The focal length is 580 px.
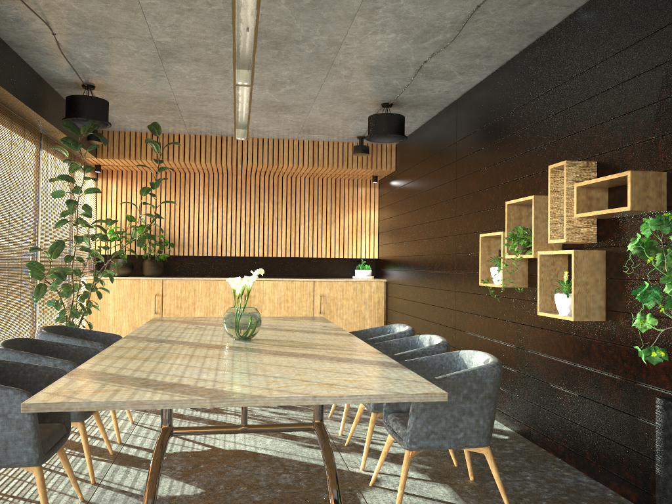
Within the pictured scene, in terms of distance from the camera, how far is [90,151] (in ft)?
27.6

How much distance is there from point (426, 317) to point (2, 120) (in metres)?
5.46

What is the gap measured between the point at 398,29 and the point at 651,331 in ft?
10.0

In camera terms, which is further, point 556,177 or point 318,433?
point 556,177

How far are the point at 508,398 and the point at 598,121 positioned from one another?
267 cm

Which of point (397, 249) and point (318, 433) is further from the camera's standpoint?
point (397, 249)

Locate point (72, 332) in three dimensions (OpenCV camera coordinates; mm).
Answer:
(-2412, 736, 5328)

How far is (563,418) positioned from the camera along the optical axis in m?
4.55

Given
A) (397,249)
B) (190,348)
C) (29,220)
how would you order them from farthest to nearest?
(397,249)
(29,220)
(190,348)

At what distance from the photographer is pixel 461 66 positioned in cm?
578

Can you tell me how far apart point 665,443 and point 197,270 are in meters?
8.51

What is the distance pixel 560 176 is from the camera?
4.36 meters

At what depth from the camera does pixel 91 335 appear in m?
5.37

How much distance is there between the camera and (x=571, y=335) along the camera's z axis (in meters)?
4.46

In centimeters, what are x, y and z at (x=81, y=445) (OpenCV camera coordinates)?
(-208, 159, 477)

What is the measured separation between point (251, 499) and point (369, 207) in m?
7.36

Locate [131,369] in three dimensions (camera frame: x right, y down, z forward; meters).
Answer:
(-1.10, 0.63, 3.13)

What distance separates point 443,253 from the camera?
23.7 feet

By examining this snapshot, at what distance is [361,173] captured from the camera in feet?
32.6

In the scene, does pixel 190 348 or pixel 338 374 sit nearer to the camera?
pixel 338 374

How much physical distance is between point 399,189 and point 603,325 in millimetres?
5492

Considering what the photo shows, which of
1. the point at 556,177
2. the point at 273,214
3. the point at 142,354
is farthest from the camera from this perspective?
the point at 273,214

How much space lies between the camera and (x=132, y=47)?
5.38m
